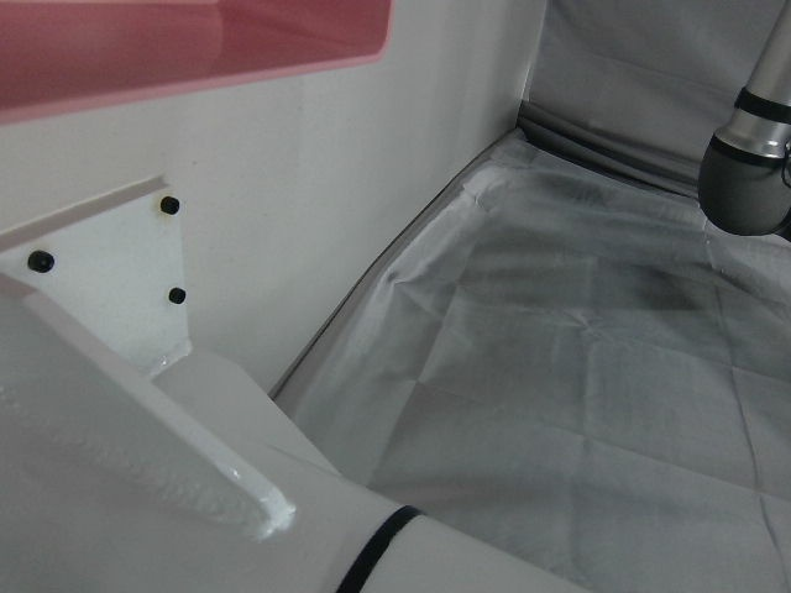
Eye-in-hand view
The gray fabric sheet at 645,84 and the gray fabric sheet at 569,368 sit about seventy-eight centimetres from each other.
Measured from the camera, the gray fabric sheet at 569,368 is sixty-nine centimetres away.
